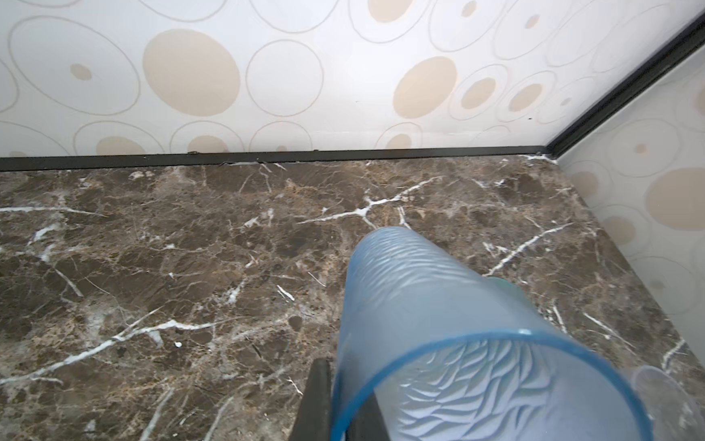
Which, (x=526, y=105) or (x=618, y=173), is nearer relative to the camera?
(x=526, y=105)

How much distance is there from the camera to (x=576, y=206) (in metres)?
0.58

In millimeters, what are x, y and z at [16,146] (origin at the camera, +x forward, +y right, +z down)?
(315, -422, -87)

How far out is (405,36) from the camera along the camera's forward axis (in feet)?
1.19

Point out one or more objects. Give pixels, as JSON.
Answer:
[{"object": "tall blue-grey glass", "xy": [434, 314]}]

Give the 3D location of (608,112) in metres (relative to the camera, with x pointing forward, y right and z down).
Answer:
(0.589, 0.522, -0.207)

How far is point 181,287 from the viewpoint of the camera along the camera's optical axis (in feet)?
0.97

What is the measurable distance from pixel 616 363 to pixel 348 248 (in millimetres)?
423

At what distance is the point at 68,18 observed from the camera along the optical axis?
0.792 ft

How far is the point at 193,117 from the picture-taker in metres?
0.36

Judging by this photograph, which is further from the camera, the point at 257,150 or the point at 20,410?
the point at 257,150

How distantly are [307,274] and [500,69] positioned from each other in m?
0.43

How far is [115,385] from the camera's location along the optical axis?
0.24 m

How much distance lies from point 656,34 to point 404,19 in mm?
466

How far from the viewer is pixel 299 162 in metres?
0.43

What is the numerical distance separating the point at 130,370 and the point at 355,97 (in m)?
0.42

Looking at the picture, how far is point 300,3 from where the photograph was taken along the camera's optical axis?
29.3 centimetres

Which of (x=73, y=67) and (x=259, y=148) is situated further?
(x=259, y=148)
